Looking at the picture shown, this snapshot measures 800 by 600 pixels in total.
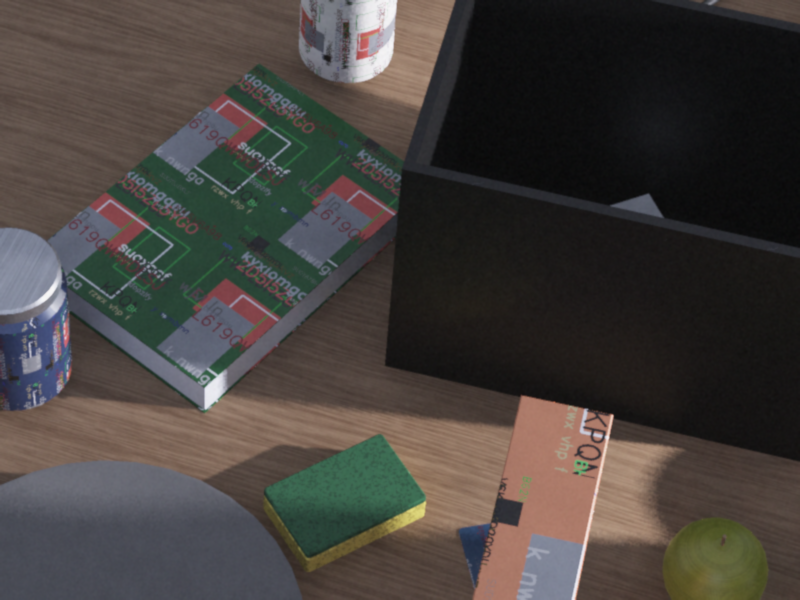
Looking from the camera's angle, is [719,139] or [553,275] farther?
[719,139]

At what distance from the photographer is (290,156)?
2044 mm

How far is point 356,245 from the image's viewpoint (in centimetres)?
199.8

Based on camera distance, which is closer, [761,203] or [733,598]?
[733,598]

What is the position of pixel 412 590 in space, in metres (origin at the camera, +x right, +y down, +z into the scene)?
(0.008, 0.195, 1.866)

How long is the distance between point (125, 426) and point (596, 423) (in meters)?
0.45

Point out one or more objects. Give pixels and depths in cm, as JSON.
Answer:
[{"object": "book", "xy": [230, 235], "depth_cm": 199.7}]

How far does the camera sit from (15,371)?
74.44 inches

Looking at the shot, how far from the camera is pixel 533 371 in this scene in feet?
6.36

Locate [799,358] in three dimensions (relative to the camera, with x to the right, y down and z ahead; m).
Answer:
(0.266, 0.039, 1.854)

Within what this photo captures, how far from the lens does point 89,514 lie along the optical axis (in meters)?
1.88

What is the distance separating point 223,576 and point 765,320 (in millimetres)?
397

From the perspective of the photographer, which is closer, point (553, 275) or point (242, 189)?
point (553, 275)

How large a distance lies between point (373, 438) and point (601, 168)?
291 mm

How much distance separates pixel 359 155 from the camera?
2.05 metres

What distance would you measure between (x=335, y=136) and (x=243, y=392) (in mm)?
221

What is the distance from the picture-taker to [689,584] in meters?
1.82

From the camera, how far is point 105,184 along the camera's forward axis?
2060 mm
